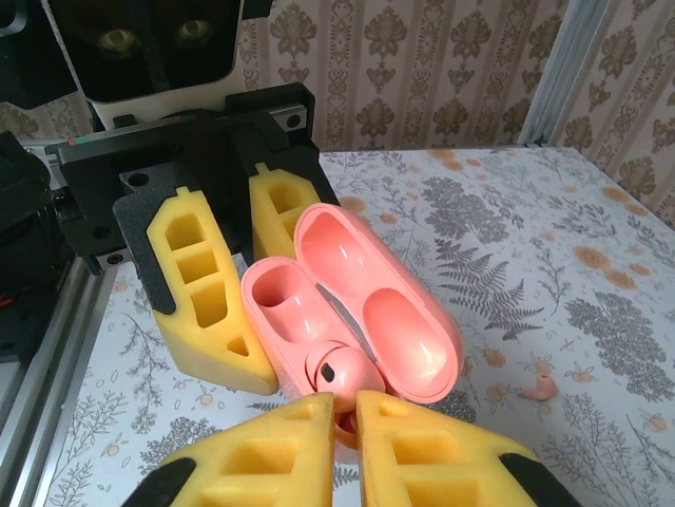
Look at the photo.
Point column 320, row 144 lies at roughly 29 in from the camera.
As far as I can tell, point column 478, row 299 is 17 in from the camera.
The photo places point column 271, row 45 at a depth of 24 in.
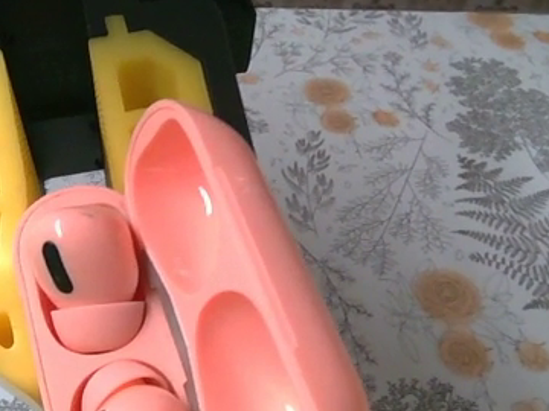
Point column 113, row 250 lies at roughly 3 in from the camera.
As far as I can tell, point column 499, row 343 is 14 in from the camera.
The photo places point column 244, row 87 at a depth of 20 in.
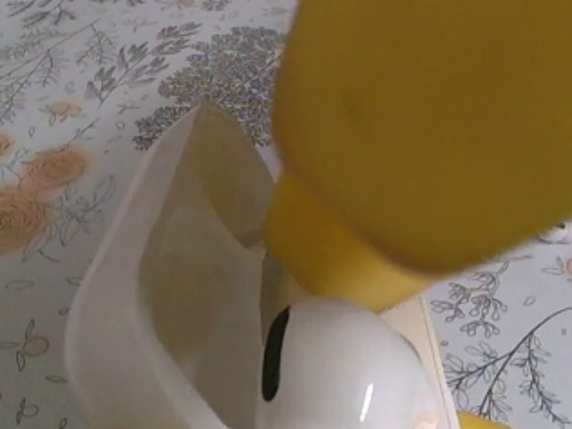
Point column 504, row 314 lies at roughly 12 in from the camera.
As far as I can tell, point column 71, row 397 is 10 in from the camera.
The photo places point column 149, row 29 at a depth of 18 in.
